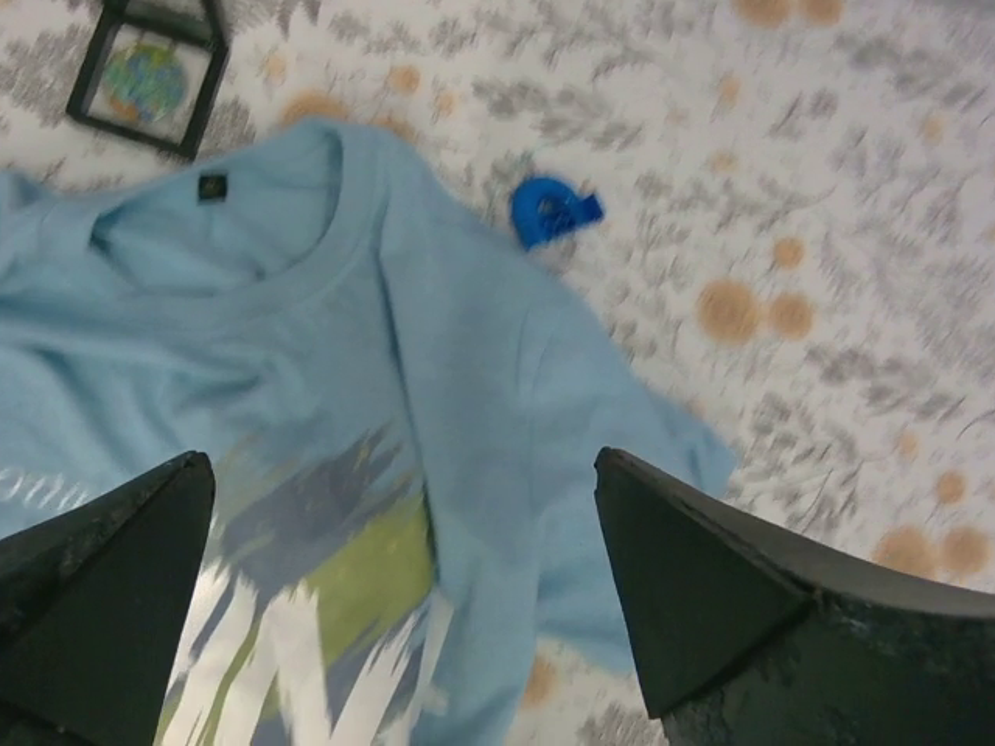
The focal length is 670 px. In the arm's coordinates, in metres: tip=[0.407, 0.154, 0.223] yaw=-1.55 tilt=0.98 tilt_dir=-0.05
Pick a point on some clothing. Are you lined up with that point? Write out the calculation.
Clothing: at (13, 338)
Going straight down, the gripper lands at: (368, 456)
Offset right in the picture ~ -0.183 m
Offset up in the picture ~ 0.061 m
Picture right, in the arm's axes = (cos(yaw), sin(yaw)) = (cos(-1.55), sin(-1.55)) = (0.021, -1.000)
Picture up, in the arm's axes = (-sin(yaw), cos(yaw)) = (1.000, 0.021)
Move = offset right * picture right + offset up * picture up = -0.183 * (0.021, -1.000) + 0.061 * (1.000, 0.021) = (0.057, 0.184) m
New position = tip + move = (0.407, 0.154) + (0.057, 0.184) = (0.464, 0.338) m
Distance to move = sqrt(0.057**2 + 0.184**2) = 0.193 m
Lined up (within 0.02 m)? 0.193 >= 0.02, so no
